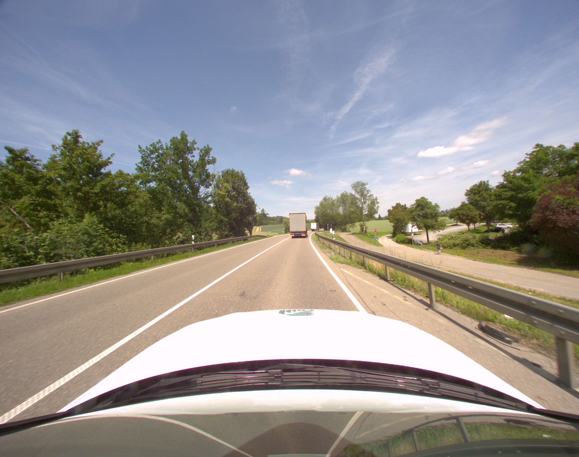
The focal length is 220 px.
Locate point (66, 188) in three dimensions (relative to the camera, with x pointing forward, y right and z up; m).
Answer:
(11.12, -11.65, 1.97)

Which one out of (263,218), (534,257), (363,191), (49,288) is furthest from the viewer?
(263,218)

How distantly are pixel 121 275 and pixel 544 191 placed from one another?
123 feet

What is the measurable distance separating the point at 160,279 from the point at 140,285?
0.83m

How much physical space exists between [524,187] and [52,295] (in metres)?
40.6

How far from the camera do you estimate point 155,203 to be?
19487 mm

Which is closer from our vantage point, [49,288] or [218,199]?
[49,288]

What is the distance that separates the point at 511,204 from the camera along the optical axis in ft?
89.3

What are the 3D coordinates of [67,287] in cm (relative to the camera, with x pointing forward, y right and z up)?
(620, -646, -170)

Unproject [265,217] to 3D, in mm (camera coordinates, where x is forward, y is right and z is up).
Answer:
(63364, -8174, 2984)

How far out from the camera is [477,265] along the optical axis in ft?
70.0

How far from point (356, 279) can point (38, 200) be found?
502 inches

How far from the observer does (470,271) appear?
19061 mm

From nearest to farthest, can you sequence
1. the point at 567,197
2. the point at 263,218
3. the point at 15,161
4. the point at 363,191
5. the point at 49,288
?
the point at 49,288 < the point at 15,161 < the point at 567,197 < the point at 363,191 < the point at 263,218

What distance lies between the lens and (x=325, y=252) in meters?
13.5

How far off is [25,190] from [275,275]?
1326cm

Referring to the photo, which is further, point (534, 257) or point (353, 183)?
point (353, 183)

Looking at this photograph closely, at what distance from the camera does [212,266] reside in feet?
29.9

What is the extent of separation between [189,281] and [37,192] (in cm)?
1042

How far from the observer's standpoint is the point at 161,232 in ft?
57.8

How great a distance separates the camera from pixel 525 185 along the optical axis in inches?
1034

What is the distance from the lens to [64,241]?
937 cm

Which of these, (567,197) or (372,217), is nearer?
(567,197)
